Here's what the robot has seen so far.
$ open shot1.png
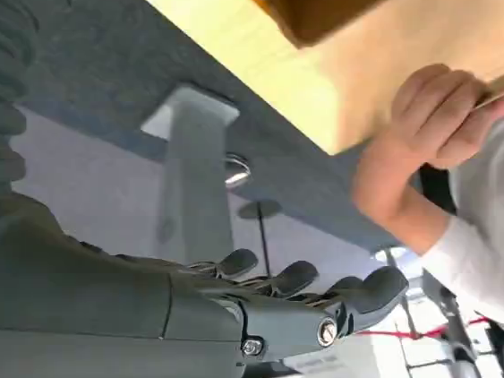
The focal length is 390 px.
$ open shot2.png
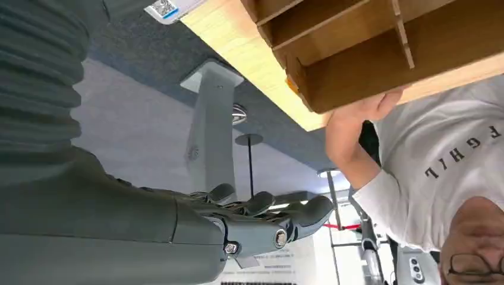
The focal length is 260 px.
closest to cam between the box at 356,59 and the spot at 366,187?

box at 356,59

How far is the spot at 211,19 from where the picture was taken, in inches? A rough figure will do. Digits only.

13

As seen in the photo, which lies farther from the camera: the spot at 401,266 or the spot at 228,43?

spot at 401,266

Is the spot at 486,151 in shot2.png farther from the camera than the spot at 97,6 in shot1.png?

no

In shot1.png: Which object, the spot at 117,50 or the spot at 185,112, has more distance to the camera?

spot at 185,112

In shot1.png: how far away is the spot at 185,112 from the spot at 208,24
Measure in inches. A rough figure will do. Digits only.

46

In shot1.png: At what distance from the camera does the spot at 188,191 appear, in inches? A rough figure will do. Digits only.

54

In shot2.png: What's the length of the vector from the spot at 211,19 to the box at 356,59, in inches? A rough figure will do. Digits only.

7

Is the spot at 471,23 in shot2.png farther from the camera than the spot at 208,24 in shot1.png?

no

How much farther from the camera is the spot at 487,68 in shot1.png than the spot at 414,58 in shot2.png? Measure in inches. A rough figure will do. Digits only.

9

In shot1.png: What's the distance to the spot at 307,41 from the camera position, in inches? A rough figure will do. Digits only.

9

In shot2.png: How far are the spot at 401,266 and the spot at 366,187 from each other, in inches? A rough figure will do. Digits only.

48

